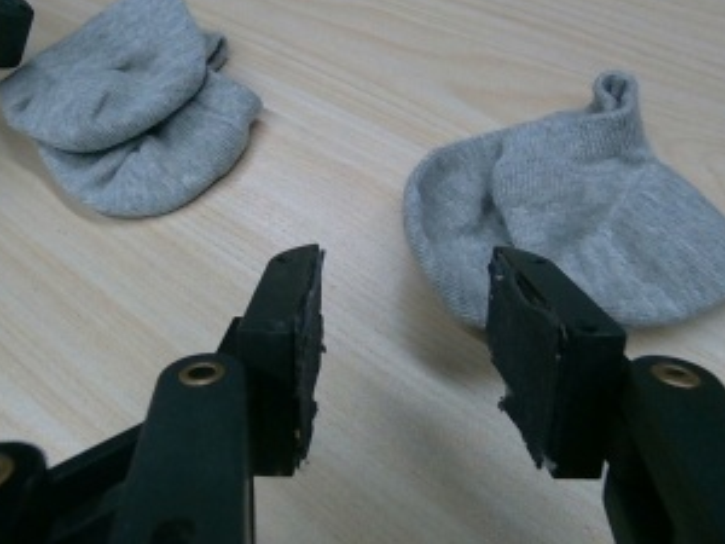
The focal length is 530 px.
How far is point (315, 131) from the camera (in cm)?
19.1
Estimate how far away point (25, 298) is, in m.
0.159
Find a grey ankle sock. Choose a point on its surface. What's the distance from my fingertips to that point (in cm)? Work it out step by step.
Where the fingertips would meet: at (400, 284), depth ~ 11.2 cm
Grey ankle sock: at (595, 209), depth ~ 15.1 cm
Forward = object depth - fingertip depth = 15.1 - 11.2 = 3.9 cm
Right of the fingertips ~ 5.9 cm
Down from the fingertips ~ -1.9 cm
Straight-line distance = sqrt(forward**2 + right**2 + down**2) = sqrt(3.9**2 + 5.9**2 + (-1.9)**2) = 7.3 cm
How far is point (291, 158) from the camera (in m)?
0.184
